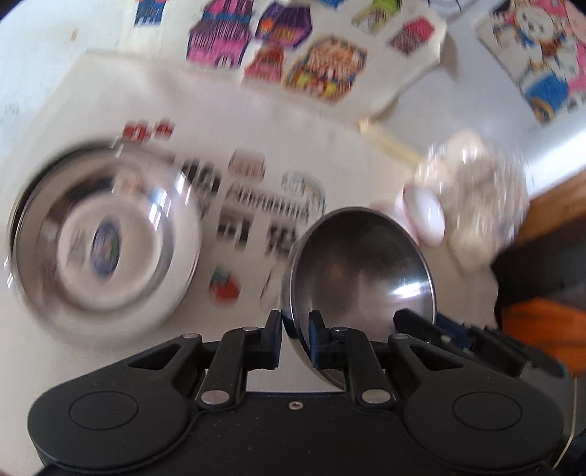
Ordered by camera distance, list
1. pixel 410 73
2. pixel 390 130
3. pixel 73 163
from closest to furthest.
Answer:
pixel 73 163 → pixel 410 73 → pixel 390 130

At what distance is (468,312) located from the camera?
365 millimetres

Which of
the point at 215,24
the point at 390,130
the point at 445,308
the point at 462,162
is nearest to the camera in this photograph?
the point at 215,24

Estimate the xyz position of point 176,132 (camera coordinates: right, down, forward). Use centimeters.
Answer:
(-12.2, -12.3, 24.2)

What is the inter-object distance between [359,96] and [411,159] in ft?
0.437

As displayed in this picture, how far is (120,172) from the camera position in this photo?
0.185 m

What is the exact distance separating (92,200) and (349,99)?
328 millimetres

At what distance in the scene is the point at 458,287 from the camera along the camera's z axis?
36.9 cm

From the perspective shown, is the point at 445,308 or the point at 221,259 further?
the point at 445,308

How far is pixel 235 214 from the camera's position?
24.5 centimetres

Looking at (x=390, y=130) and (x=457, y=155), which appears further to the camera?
(x=390, y=130)

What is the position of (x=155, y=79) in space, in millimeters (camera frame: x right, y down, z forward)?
(-168, -206, 246)

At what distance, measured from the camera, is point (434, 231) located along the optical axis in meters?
0.343

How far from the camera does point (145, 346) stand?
17.6 cm

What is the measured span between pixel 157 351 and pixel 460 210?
0.407m

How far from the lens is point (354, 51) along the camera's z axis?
0.258 metres

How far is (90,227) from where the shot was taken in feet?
0.564

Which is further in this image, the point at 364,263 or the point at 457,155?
the point at 457,155

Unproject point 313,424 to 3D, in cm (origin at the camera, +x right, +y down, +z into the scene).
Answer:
(0.4, 3.8, 5.2)

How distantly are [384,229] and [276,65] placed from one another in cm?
25.5

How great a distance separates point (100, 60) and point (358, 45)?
32.6cm

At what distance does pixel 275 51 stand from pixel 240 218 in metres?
0.212

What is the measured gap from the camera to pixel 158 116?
9.34 inches
